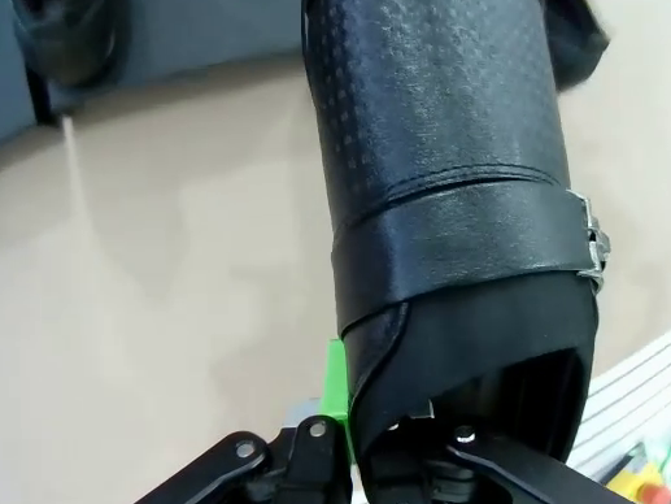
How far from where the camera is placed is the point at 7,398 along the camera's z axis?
1.069ft

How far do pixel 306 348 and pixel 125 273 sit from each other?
0.523 ft

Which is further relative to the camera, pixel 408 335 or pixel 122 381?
pixel 122 381

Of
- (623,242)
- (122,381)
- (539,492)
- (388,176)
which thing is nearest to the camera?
(539,492)

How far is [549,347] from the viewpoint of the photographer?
8.9cm

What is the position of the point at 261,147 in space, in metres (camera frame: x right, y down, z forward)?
(-0.062, -0.087, 0.384)

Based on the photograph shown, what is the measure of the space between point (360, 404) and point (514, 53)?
0.09m

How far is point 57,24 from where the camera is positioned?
215mm

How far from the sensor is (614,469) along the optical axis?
54.9 centimetres

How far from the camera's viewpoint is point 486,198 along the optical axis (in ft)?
0.30

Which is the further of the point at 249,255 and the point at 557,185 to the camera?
the point at 249,255

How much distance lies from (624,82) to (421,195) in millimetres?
515

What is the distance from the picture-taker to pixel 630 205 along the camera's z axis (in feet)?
1.43

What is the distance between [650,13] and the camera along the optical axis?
18.87 inches

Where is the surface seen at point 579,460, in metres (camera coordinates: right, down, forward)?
(0.330, 0.289, 0.543)

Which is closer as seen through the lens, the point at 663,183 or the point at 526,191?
the point at 526,191

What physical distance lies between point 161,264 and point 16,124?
0.16 meters

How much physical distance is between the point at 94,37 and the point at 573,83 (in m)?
0.40

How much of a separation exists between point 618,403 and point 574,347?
608 millimetres

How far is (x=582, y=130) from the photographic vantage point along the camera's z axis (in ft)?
1.43

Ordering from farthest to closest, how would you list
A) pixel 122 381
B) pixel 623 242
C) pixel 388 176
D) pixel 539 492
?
pixel 623 242
pixel 122 381
pixel 388 176
pixel 539 492

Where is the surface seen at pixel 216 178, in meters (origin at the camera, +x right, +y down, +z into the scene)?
(-0.098, -0.060, 0.376)

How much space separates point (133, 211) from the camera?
1.189 ft
